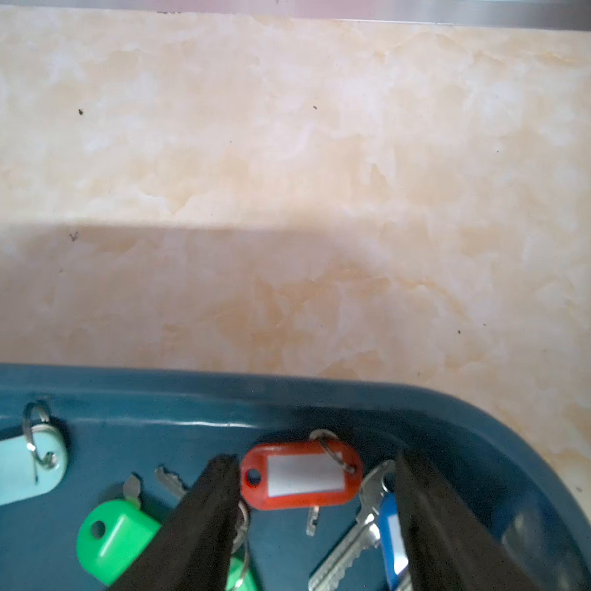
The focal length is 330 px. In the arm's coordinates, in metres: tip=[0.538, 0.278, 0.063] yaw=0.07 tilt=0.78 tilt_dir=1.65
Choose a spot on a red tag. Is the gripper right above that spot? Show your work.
Red tag: at (300, 476)
Where the gripper would land: (316, 461)
Gap right in the image ≈ -0.005 m
Gap up in the image ≈ -0.005 m
Image right, in the arm's axes = (cos(yaw), sin(yaw)) = (cos(0.07), sin(0.07)) = (0.998, 0.070)
Image up, in the arm's axes = (-sin(yaw), cos(yaw)) = (-0.070, 0.998)
Move = gap right × image right + gap up × image up = -0.005 × (0.998, 0.070) + (-0.005) × (-0.070, 0.998) = (-0.005, -0.005) m
New position = tip + move = (0.538, 0.278) + (-0.005, -0.005) = (0.533, 0.273) m
Distance to move = √((-0.005)² + (-0.005)²) = 0.007 m
Lined up (within 0.02 m)? 0.007 < 0.02, so yes
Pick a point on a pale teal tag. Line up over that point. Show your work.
Pale teal tag: at (2, 474)
Where the gripper would land: (316, 461)
Gap right in the image ≈ -0.123 m
Gap up in the image ≈ -0.006 m
Image right, in the arm's axes = (cos(yaw), sin(yaw)) = (cos(0.07), sin(0.07)) = (0.998, 0.070)
Image up, in the arm's axes = (-sin(yaw), cos(yaw)) = (-0.070, 0.998)
Move = gap right × image right + gap up × image up = -0.123 × (0.998, 0.070) + (-0.006) × (-0.070, 0.998) = (-0.122, -0.015) m
New position = tip + move = (0.538, 0.278) + (-0.122, -0.015) = (0.416, 0.263) m
Distance to move = √((-0.122)² + (-0.015)²) = 0.123 m
Lined up to begin with (within 0.02 m)? 0.123 ≥ 0.02, so no
